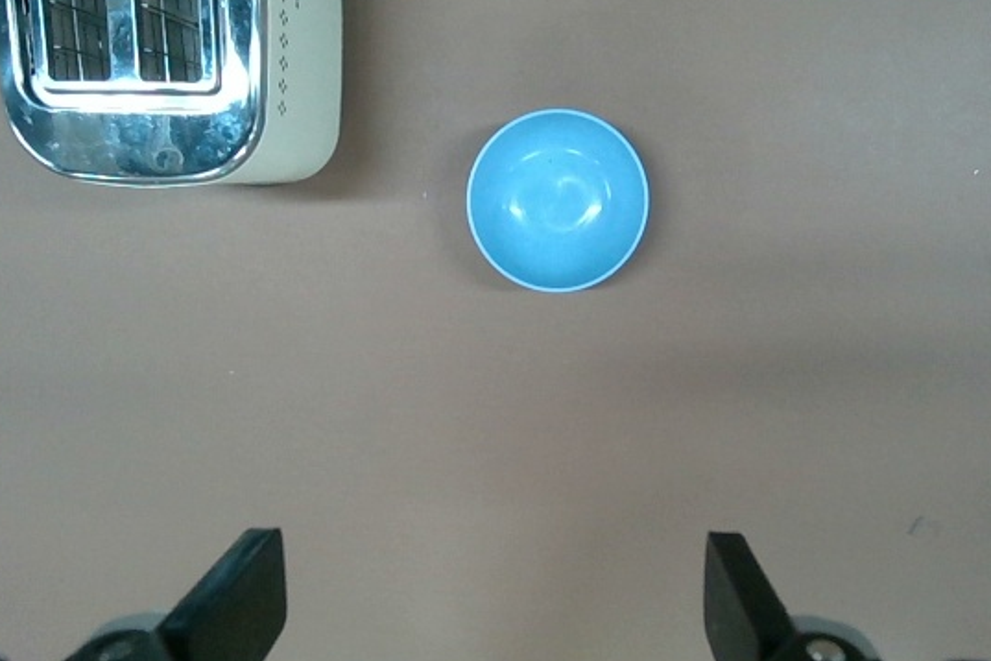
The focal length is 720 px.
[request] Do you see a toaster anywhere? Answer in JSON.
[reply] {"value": true}
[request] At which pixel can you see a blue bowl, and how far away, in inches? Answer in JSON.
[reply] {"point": [560, 200], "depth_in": 22}
